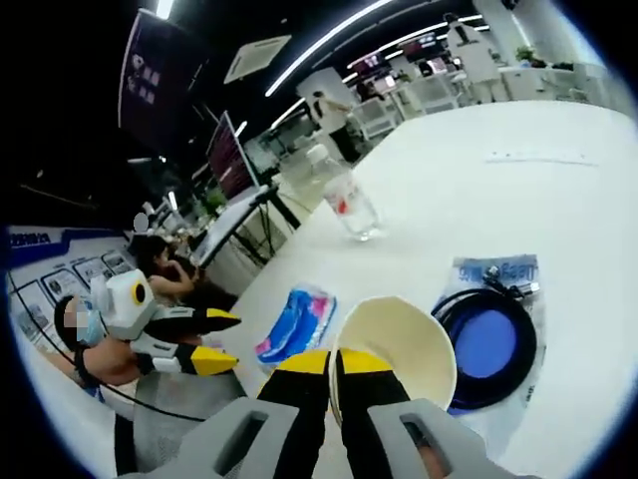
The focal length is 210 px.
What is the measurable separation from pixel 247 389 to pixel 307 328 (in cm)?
14.4

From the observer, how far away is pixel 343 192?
1.027 feet

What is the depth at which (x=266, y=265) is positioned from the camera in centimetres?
53.4

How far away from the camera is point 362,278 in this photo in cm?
30.7

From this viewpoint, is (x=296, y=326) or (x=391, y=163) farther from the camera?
(x=391, y=163)

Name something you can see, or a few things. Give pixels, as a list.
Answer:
- coiled cable packet (487,334)

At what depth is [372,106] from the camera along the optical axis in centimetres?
226.6

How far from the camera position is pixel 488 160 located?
1.042 ft

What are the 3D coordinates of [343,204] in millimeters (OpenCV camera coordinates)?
(23, -72, 324)

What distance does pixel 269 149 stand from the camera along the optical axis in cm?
445.7

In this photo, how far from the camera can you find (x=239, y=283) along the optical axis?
4.637 ft

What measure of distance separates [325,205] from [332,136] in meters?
2.993

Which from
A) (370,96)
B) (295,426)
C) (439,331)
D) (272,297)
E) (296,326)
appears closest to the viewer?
(295,426)

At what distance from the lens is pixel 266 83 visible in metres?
3.430

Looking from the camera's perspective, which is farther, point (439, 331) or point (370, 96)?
point (370, 96)

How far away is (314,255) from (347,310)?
0.178 m

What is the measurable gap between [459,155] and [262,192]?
493 millimetres

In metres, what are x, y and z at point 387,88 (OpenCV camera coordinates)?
(0.910, -2.535, 2.507)
